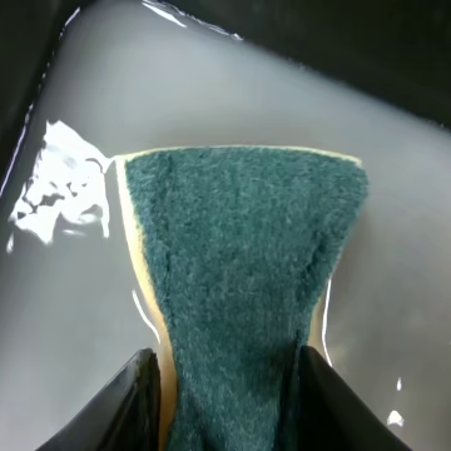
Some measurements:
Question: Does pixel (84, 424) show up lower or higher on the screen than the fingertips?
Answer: lower

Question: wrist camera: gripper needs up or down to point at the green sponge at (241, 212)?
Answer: up

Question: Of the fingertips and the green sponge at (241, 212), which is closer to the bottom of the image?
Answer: the fingertips

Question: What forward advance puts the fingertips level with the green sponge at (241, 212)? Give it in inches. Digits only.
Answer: 0.4

